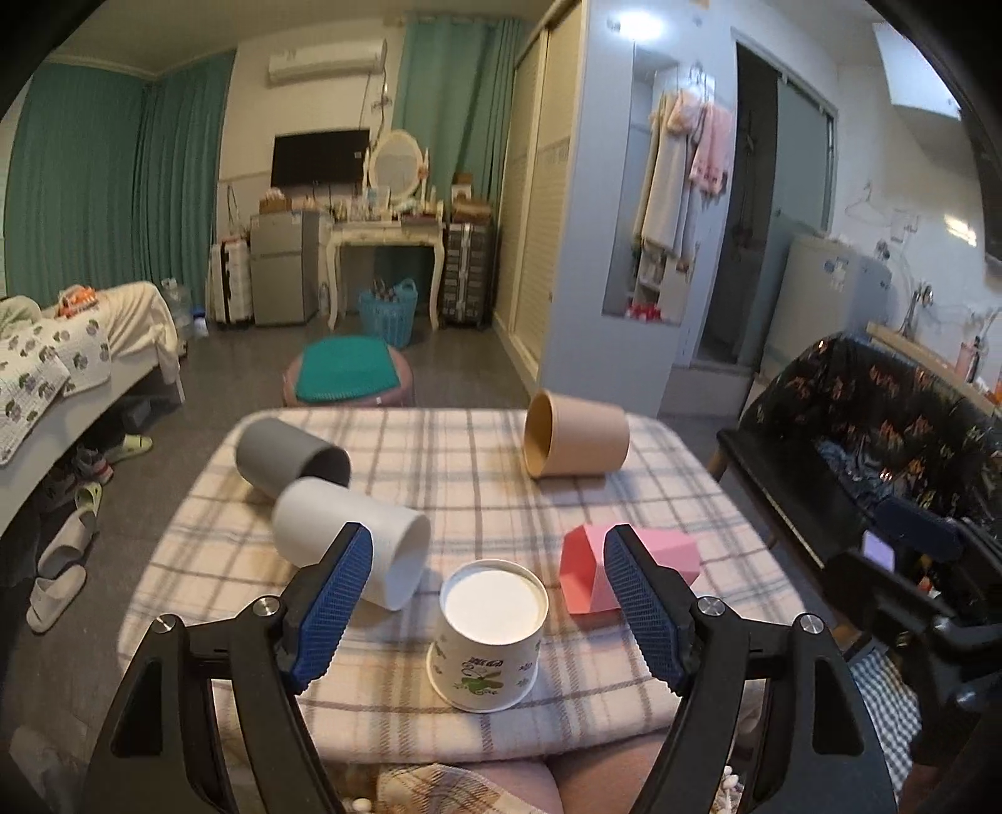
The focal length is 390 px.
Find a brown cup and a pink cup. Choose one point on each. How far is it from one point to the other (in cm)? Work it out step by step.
Brown cup: at (572, 436), depth ≈ 35.4 cm
Pink cup: at (579, 580), depth ≈ 28.2 cm
Offset in the image plane ≈ 11.3 cm
Depth offset = 35.4 − 28.2 = 7.2 cm
Straight-line distance = √(offset in the image plane² + depth offset²) = √(11.3² + 7.2²) = 13.4 cm
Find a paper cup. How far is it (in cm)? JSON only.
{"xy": [481, 662], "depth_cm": 16.3}
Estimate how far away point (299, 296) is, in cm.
232.6
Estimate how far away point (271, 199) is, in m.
1.944
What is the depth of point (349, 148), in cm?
207.7
